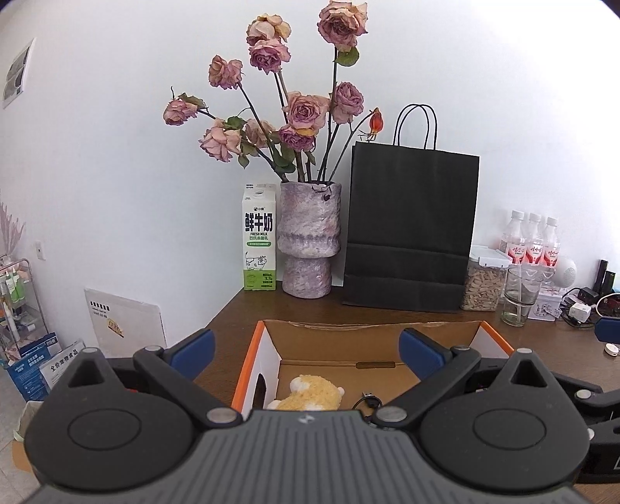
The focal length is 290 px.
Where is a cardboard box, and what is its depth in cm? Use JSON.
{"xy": [360, 359], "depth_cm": 39.9}
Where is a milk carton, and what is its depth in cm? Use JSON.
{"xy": [259, 196], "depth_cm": 60.4}
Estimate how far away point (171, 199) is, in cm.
74.0
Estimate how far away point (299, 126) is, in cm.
43.2
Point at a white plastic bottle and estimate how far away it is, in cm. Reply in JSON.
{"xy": [550, 235], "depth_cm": 54.9}
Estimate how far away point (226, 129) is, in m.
0.458
